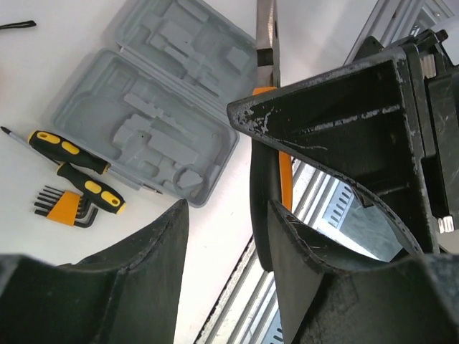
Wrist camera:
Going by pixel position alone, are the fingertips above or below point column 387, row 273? Above
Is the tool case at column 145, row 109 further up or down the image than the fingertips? Up
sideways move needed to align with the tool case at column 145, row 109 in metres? Left by 0.103 m
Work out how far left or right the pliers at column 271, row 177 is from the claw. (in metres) Right by 0.024 m
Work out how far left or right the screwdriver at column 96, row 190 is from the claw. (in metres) Left by 0.150 m
